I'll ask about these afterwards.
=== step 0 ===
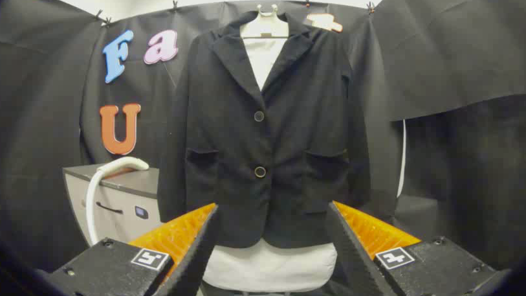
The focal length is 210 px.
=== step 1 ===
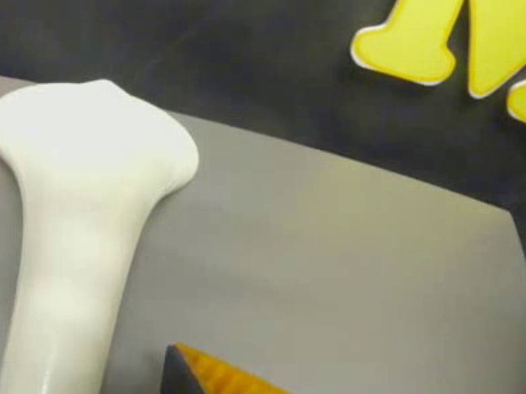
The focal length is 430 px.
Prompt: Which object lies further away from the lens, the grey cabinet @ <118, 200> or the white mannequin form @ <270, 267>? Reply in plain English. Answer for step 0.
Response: Comparing how far the grey cabinet @ <118, 200> and the white mannequin form @ <270, 267> are from the camera, the farther is the grey cabinet.

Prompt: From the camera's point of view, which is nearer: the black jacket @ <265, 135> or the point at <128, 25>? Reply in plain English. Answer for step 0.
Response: Between the point at <128, 25> and the black jacket @ <265, 135>, the nearer to the camera turns out to be the black jacket @ <265, 135>.

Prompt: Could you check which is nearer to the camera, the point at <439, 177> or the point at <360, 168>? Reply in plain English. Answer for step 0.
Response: Comparing how far the point at <439, 177> and the point at <360, 168> are from the camera, the nearer is the point at <360, 168>.

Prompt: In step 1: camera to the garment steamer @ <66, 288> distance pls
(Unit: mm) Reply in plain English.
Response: The image puts the garment steamer @ <66, 288> at a depth of 121 mm.

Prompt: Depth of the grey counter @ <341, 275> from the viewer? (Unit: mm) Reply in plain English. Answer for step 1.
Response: The image puts the grey counter @ <341, 275> at a depth of 194 mm.

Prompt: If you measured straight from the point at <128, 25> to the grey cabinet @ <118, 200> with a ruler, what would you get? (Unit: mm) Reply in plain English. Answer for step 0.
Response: The segment joining the point at <128, 25> and the grey cabinet @ <118, 200> has a length of 1134 mm.

